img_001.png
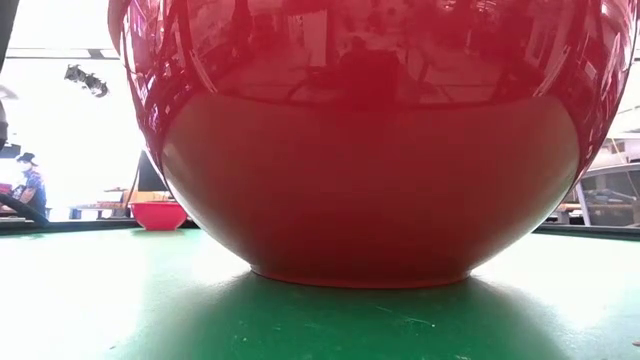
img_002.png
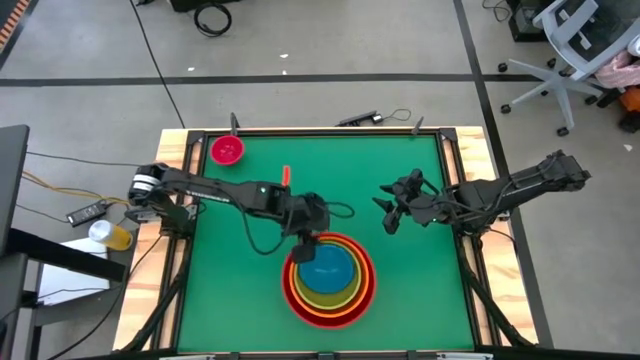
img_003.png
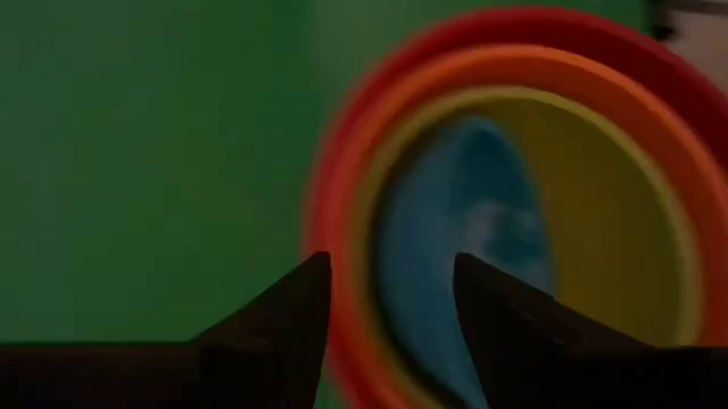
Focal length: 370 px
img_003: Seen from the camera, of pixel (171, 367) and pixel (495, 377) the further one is pixel (495, 377).
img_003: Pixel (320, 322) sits 8.6 cm from the camera.
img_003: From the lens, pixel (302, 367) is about 7.2 cm away.
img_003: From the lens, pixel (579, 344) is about 5.7 cm away.
